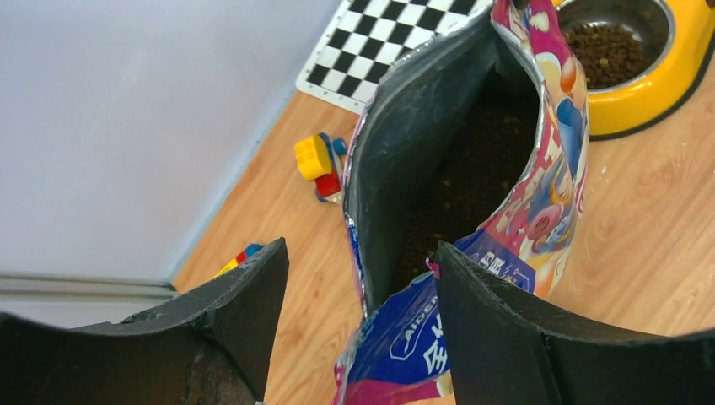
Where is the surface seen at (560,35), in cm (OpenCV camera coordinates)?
(14.3, -12.4, 26.3)

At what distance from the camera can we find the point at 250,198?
2.129ft

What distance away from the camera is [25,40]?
1.309 ft

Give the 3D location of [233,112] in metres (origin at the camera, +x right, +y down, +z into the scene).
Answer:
(-0.223, -0.161, 0.625)

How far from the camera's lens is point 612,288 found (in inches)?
15.40

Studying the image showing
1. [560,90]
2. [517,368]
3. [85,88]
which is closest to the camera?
[517,368]

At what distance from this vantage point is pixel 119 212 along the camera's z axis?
56.9 cm

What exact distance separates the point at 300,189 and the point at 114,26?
1.064 ft

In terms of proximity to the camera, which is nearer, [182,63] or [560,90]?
[560,90]

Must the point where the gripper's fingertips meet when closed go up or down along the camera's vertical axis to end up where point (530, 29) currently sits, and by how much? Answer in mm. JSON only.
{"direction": "up", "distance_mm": 134}

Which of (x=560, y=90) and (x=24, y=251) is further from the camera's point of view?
(x=24, y=251)

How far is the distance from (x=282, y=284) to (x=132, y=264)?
2.043 ft

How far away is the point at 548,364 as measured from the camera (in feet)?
0.20

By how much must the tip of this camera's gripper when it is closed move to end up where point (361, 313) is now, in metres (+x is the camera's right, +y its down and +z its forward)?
(-0.002, 0.132, 0.359)

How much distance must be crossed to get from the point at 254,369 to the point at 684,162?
1.590 feet

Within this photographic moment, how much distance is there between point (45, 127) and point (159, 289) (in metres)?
0.35

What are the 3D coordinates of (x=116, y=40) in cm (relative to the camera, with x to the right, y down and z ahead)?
(-31.3, -21.0, 45.6)

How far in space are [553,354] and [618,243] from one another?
1.387 ft

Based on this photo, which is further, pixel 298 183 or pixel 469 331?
pixel 298 183

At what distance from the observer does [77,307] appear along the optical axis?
0.55 metres

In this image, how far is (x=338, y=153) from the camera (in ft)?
1.88

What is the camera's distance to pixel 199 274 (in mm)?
657

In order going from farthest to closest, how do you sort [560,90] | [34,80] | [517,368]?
1. [34,80]
2. [560,90]
3. [517,368]

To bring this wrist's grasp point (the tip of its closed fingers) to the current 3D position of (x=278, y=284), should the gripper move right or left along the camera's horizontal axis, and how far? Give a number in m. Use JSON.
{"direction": "left", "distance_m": 0.030}

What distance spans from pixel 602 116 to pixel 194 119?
1.871ft

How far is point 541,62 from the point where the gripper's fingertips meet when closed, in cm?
20.2

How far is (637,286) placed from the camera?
1.255ft
